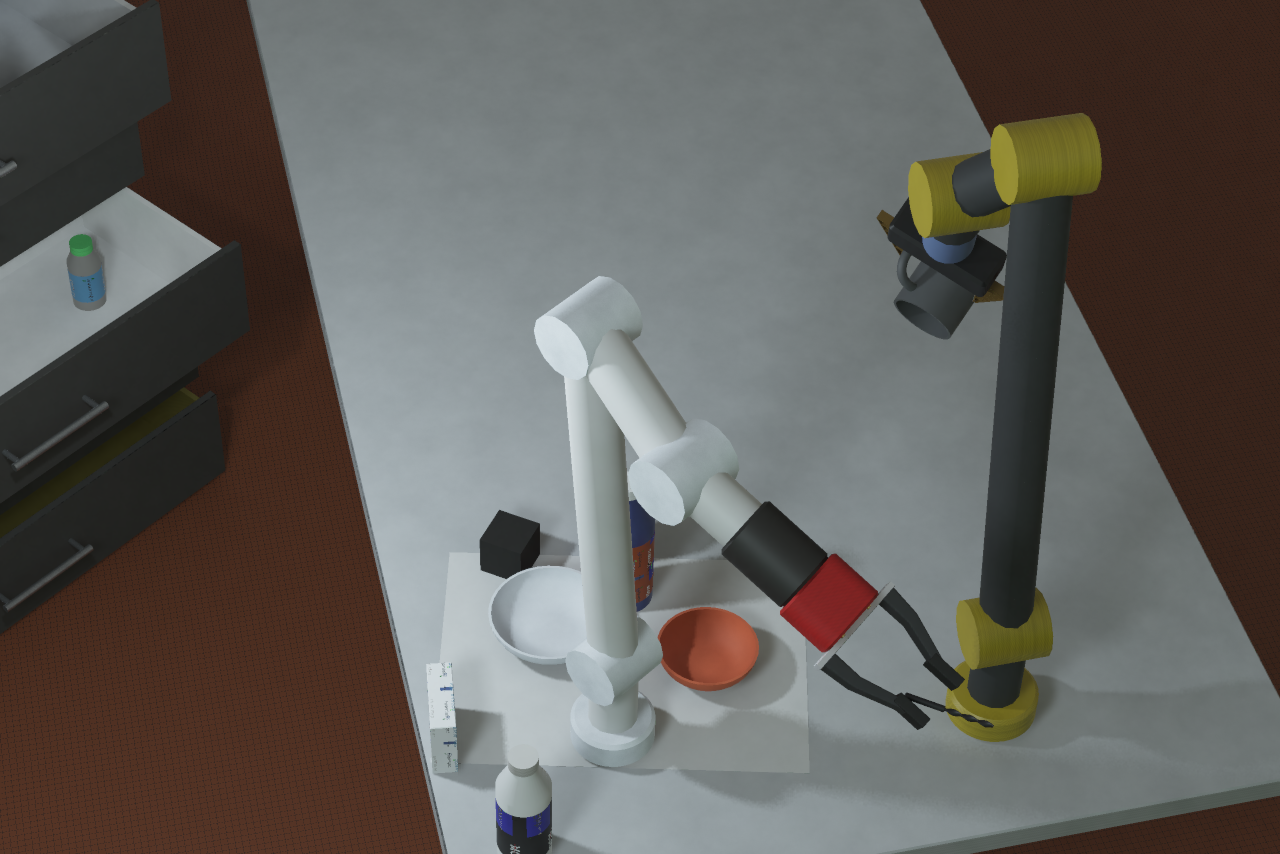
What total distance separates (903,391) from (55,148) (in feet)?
3.517

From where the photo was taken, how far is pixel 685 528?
3.038m

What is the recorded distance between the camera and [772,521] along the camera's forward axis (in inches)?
93.54

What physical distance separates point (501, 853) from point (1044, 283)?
2.551ft

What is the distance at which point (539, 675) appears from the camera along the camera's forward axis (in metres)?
2.885

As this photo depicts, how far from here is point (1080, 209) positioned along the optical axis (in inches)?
172.88

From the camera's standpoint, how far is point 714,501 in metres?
2.378

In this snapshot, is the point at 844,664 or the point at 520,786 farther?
the point at 520,786

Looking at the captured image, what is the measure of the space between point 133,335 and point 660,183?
2.273 feet

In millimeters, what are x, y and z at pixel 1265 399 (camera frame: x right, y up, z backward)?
(933, 41, -4093)

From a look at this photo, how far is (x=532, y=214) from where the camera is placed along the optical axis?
3.407 metres

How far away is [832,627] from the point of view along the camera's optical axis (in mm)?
2365

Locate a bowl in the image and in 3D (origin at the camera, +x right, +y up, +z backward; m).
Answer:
(539,614), at (-0.108, -0.201, -2.939)

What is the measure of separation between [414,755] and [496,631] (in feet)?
2.473

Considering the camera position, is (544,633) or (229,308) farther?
(229,308)

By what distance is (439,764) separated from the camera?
278.1 cm

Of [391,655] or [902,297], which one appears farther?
[391,655]

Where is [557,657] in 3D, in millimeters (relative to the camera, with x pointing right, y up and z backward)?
(-86, -240, -2856)

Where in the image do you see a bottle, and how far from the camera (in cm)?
(523,804), 263.5 cm
